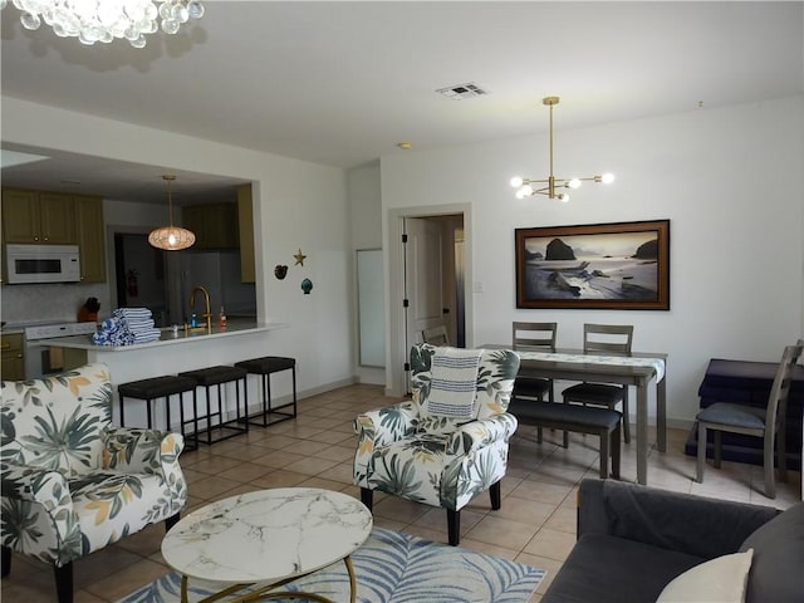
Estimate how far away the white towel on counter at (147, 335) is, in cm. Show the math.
Opposite edges: (134, 338), (161, 333)
Actual span ≈ 22.1 cm
Span in the image = sqrt((161 - 134)^2 + (338 - 333)^2) = 27 px
Focal length ≈ 560 px
Distance = focal length * actual span / span in the image = 560 * 22.1 / 27 = 458.4 cm
